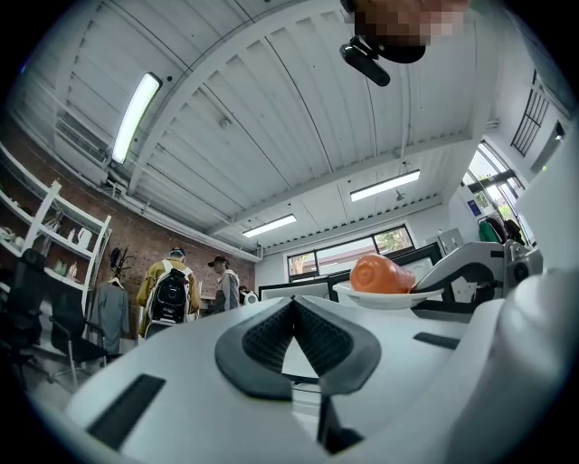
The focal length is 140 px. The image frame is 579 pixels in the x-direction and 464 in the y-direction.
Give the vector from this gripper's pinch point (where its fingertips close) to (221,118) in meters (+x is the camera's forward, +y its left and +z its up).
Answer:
(1.062, 0.787, 1.322)

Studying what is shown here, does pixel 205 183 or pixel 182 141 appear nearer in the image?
pixel 182 141

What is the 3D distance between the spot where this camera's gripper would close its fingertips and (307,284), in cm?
53.8

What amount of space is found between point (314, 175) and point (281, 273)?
2.891 m

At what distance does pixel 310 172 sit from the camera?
198.6cm

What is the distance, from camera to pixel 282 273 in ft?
12.788

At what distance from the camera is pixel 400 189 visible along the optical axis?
2.345 metres

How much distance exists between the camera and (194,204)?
7.651 ft

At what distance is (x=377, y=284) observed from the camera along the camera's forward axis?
100 mm

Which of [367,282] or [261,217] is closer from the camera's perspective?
[367,282]

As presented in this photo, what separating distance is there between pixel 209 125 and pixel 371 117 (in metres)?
1.921

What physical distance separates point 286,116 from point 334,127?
0.587m

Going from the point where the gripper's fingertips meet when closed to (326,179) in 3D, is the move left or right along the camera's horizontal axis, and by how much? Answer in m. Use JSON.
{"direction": "right", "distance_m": 0.528}

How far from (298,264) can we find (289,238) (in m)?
0.828

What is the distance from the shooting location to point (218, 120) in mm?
1182

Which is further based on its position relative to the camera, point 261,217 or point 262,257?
point 262,257

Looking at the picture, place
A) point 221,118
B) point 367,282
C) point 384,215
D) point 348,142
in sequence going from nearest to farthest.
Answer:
point 367,282 < point 221,118 < point 348,142 < point 384,215

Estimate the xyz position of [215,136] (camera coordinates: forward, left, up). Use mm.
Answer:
(1348, 916, 1162)

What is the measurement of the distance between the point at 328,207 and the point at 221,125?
232.1 cm

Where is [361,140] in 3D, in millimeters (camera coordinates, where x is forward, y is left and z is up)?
(1505, -939, 1221)

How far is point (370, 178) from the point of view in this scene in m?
2.095

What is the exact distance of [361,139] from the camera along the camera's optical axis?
1491 millimetres

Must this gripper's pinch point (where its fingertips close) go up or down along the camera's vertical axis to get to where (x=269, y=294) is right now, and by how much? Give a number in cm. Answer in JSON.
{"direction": "down", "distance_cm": 29.6}

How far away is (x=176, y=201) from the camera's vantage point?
218.5 cm

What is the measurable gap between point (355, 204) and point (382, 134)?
1.510 meters

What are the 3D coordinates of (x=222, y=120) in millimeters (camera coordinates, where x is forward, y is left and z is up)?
(1194, 776, 1259)

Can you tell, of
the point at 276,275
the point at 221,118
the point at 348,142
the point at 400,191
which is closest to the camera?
the point at 221,118
